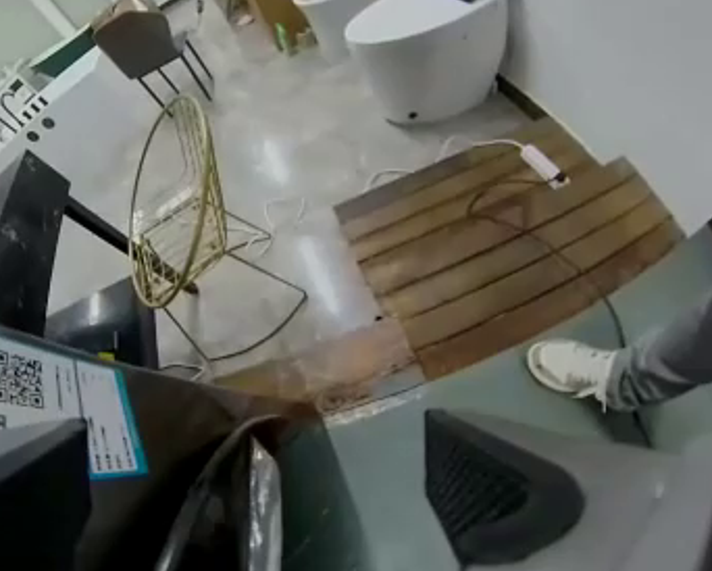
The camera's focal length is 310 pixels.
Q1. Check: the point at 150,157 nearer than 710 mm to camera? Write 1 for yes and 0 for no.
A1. 0

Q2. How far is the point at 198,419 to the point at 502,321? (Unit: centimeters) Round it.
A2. They're about 79 cm apart.

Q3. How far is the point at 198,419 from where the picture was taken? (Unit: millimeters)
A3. 209 mm.

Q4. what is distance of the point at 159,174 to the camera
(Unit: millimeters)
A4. Somewhere near 1557 mm.

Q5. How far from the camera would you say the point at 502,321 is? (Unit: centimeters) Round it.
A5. It's about 82 cm away.

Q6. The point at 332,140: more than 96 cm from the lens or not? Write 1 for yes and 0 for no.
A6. 1

